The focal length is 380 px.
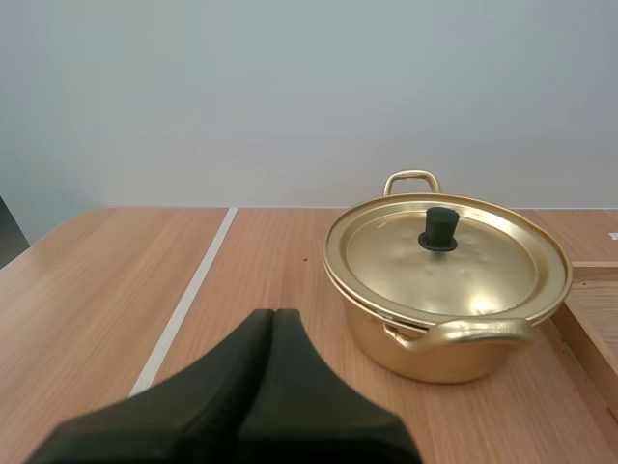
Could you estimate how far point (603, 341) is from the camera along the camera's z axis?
0.841ft

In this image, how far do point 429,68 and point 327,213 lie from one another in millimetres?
202

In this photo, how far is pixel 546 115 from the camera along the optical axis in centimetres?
41.2

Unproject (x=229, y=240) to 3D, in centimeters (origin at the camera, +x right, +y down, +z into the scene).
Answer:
(-9.9, 1.1, 43.0)

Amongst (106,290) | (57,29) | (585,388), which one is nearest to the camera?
(585,388)

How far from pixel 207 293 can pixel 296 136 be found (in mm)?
210

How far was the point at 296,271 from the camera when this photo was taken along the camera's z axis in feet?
1.23

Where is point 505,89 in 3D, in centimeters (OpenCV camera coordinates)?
(20.4, -15.2, 40.0)

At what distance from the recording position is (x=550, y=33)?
368 millimetres

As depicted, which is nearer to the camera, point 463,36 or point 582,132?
point 463,36

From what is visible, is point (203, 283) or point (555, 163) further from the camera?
point (555, 163)

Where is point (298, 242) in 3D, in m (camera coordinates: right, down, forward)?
(-0.019, 0.013, 0.425)

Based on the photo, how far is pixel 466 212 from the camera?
32.3 centimetres

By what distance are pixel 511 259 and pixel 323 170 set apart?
261 mm

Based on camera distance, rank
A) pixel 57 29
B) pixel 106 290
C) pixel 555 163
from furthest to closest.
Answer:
pixel 555 163, pixel 57 29, pixel 106 290

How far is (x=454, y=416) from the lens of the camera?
9.37 inches

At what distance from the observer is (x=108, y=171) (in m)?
0.49

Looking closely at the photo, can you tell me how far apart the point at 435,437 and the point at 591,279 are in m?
0.22

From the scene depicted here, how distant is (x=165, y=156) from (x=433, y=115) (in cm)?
32.6

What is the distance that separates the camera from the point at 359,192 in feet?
1.58

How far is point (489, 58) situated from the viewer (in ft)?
1.26

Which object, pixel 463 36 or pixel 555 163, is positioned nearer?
pixel 463 36

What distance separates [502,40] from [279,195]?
301 millimetres
